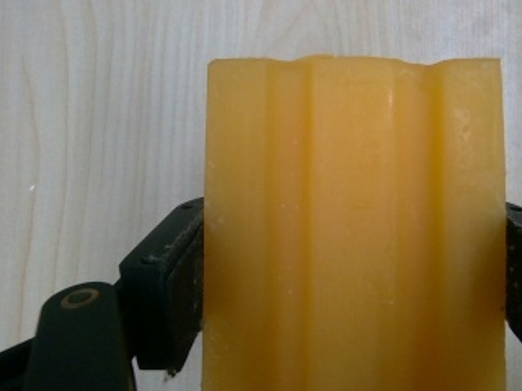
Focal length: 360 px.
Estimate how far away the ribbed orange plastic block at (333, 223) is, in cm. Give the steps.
Actual span ≈ 6.6 cm
Opposite edges: (204, 223), (504, 223)
Apparent span = 504 - 204 = 300 px
Distance = focal length × actual span / apparent span = 360 × 6.6 / 300 = 7.9 cm
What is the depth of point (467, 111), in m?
0.077
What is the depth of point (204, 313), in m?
0.078
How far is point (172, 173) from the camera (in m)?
0.171
